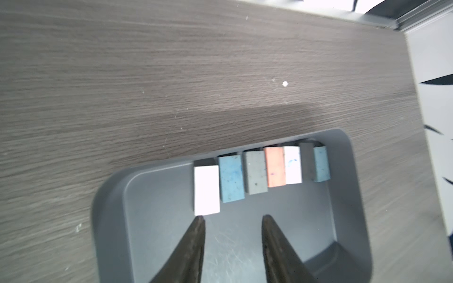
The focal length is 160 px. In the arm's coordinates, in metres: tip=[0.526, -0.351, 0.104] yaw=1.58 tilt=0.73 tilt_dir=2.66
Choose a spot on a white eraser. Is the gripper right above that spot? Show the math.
White eraser: pixel (206, 193)
Going straight down, the gripper lands at: (204, 202)
Error right in the picture ≈ 0.001 m
Error up in the picture ≈ 0.007 m
Picture right, in the arm's axes = (cos(yaw), sin(yaw)) = (cos(1.58), sin(1.58)) = (-0.009, 1.000)
Picture up, in the arm's axes = (-sin(yaw), cos(yaw)) = (-1.000, -0.009)
Move = error right · picture right + error up · picture up = 0.001 · (-0.009, 1.000) + 0.007 · (-1.000, -0.009) = (-0.007, 0.001) m
Target = tip + move = (0.526, -0.351) + (-0.007, 0.001) = (0.519, -0.350) m
Length of the move = √((-0.007)² + 0.001²) = 0.007 m
Lined up (within 0.02 m)? 0.007 < 0.02, so yes
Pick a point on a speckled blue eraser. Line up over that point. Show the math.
Speckled blue eraser: pixel (230, 163)
Going straight down, the gripper lands at: (204, 202)
Error right in the picture ≈ 0.026 m
Error up in the picture ≈ 0.035 m
Picture right, in the arm's axes = (cos(yaw), sin(yaw)) = (cos(1.58), sin(1.58)) = (-0.009, 1.000)
Picture up, in the arm's axes = (-sin(yaw), cos(yaw)) = (-1.000, -0.009)
Move = error right · picture right + error up · picture up = 0.026 · (-0.009, 1.000) + 0.035 · (-1.000, -0.009) = (-0.035, 0.026) m
Target = tip + move = (0.526, -0.351) + (-0.035, 0.026) = (0.491, -0.325) m
Length of the move = √((-0.035)² + 0.026²) = 0.044 m
Lined up before moving (within 0.02 m)? 0.044 ≥ 0.02, so no
